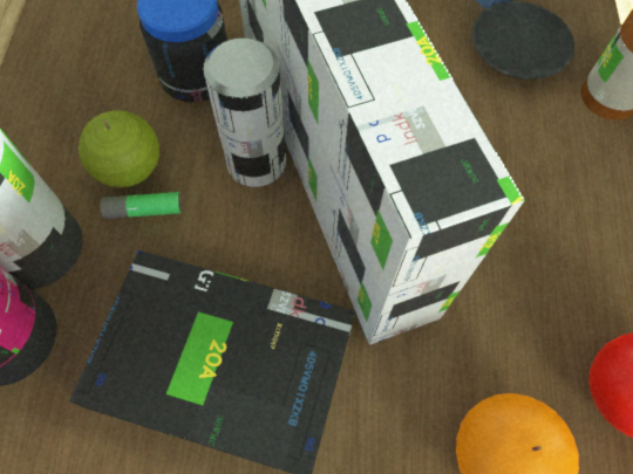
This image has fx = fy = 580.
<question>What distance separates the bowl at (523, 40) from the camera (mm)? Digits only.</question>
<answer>580</answer>
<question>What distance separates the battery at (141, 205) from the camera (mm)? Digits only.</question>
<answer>484</answer>
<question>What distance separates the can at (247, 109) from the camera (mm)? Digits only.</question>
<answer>406</answer>
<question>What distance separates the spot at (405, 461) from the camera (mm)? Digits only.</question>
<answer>420</answer>
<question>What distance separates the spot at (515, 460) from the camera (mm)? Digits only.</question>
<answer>356</answer>
